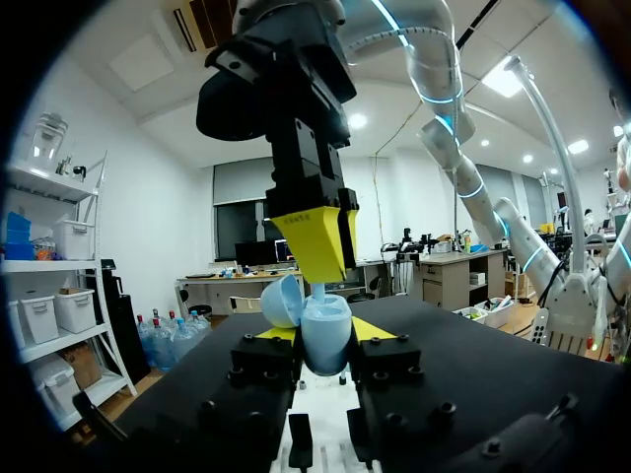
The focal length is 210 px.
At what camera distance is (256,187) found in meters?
3.063

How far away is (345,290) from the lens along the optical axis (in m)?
2.653

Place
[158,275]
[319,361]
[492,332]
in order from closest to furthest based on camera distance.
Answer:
[319,361] < [492,332] < [158,275]

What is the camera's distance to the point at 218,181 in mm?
3015

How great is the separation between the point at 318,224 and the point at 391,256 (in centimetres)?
268.6

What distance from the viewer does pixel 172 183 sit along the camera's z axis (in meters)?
2.141

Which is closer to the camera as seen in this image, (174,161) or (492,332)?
(492,332)

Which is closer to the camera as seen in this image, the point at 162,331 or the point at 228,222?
the point at 162,331

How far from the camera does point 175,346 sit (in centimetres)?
114.3

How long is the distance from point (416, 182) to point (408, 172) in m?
0.202

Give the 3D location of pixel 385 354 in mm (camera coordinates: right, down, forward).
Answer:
(23, 43, 67)

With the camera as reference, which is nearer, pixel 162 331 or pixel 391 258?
pixel 162 331

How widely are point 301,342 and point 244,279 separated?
2295mm

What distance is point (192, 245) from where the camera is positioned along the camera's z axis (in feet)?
8.633

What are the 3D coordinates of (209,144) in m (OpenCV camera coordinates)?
(-1.525, -1.271, 2.218)

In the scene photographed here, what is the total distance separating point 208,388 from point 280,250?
2.475 metres

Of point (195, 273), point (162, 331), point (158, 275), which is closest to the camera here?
point (162, 331)

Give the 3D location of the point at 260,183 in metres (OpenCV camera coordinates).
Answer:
(-1.011, -0.893, 3.071)

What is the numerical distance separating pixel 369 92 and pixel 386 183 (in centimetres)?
171.0

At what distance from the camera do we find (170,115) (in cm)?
139.3

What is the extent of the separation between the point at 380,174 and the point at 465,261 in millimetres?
2019

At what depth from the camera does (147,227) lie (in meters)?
1.643

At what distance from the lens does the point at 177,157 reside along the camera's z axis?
2225mm
